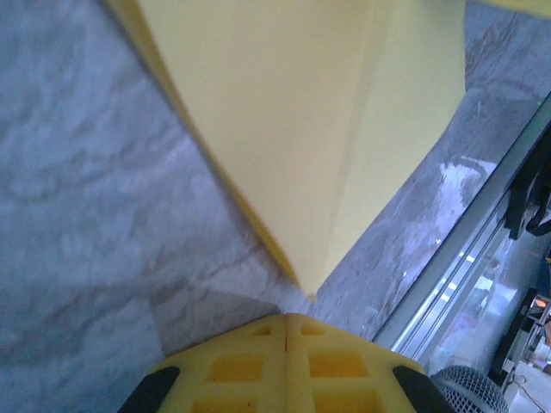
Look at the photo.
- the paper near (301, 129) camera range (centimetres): 7.3
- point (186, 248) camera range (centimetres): 6.3
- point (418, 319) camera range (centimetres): 18.9
